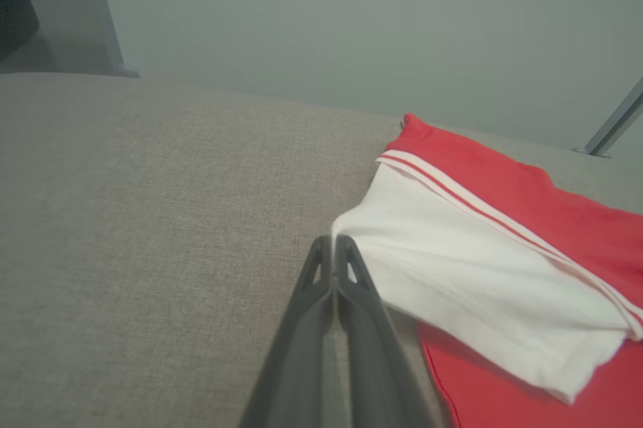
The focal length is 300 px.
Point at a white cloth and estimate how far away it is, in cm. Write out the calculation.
Pixel: (473, 283)
Endpoints: (349, 210), (607, 360)
Apparent size = √((607 - 349)² + (360 - 210)²) = 298 px
Real size ≈ 14.0 cm
Depth = focal length · real size / apparent size = 300 · 14.0 / 298 = 14.1 cm
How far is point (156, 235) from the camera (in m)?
0.144
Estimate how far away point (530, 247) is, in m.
0.162
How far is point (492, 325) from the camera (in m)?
0.129
